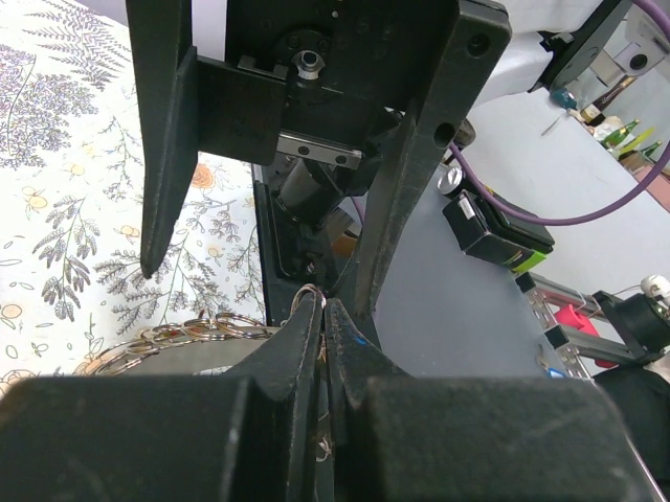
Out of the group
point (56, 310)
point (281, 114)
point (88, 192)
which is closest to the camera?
point (281, 114)

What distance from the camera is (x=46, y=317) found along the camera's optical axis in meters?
0.242

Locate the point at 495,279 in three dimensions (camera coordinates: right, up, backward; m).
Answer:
(0.274, -0.041, -0.665)

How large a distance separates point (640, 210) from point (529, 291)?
1.752 metres

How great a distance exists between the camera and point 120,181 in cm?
34.0

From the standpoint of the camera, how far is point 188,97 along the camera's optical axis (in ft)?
0.515

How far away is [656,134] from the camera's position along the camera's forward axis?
7.264ft

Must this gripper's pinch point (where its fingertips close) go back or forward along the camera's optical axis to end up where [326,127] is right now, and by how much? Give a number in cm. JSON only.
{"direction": "forward", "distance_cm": 4.6}

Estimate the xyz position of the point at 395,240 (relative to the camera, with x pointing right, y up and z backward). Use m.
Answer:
(0.027, 0.006, -0.163)

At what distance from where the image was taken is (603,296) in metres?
0.848

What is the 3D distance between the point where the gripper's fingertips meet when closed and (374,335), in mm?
268

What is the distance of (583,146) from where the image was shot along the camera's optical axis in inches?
88.17

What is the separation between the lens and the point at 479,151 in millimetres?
2640

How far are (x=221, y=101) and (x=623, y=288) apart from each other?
2.280 metres

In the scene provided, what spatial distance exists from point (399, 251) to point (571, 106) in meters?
2.447

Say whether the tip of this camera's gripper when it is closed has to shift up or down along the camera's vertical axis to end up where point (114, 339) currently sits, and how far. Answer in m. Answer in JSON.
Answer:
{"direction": "down", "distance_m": 0.036}

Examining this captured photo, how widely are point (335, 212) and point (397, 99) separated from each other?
323mm

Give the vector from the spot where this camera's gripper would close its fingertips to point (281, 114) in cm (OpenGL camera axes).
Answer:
(-1.9, 8.0, -3.2)

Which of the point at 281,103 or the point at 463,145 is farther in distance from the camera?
the point at 463,145

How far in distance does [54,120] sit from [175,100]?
267mm

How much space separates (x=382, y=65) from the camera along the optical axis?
15.9 centimetres

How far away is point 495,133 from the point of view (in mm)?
2616

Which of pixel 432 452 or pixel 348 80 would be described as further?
pixel 348 80

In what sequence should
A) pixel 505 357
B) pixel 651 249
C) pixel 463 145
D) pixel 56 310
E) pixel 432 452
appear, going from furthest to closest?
pixel 651 249 → pixel 463 145 → pixel 505 357 → pixel 56 310 → pixel 432 452

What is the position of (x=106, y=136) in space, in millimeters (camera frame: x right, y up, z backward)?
(-196, 105, -362)

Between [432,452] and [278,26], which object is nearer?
[432,452]

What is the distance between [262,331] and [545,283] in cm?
59.0
